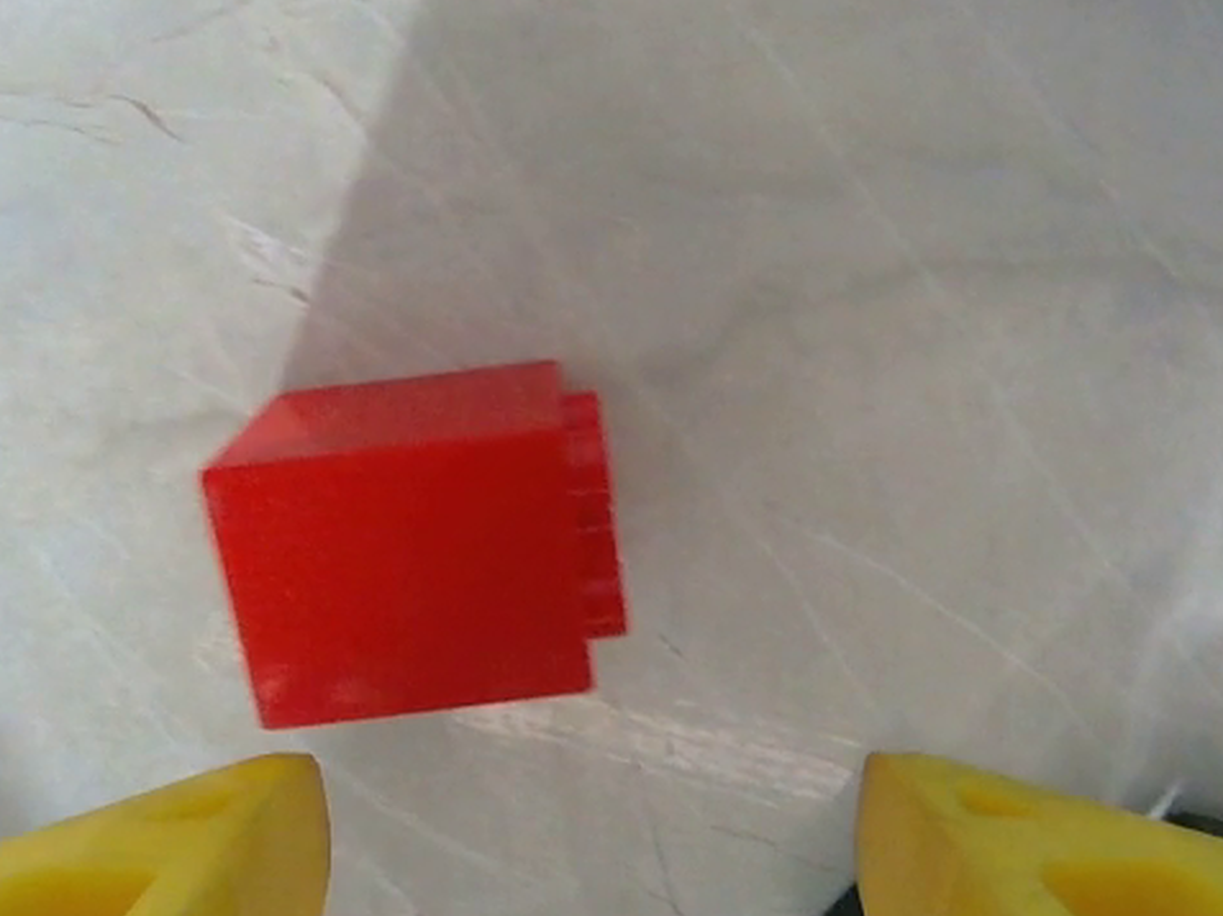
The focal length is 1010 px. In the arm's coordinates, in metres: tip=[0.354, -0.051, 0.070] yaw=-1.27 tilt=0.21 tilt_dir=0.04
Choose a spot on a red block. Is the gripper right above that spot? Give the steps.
Red block: at (411, 527)
Spot straight below the gripper: (579, 696)
Error right in the picture ≈ -0.017 m
Error up in the picture ≈ 0.020 m
Picture right, in the arm's axes = (cos(yaw), sin(yaw)) = (cos(-1.27), sin(-1.27)) = (0.296, -0.955)
Picture up, in the arm's axes = (-sin(yaw), cos(yaw)) = (0.955, 0.296)
Move = error right × picture right + error up × picture up = -0.017 × (0.296, -0.955) + 0.020 × (0.955, 0.296) = (0.014, 0.022) m
Goal = tip + move = (0.354, -0.051) + (0.014, 0.022) = (0.368, -0.029) m
Distance to move = √(0.014² + 0.022²) = 0.026 m
Lined up (within 0.02 m)? 0.026 ≥ 0.02, so no
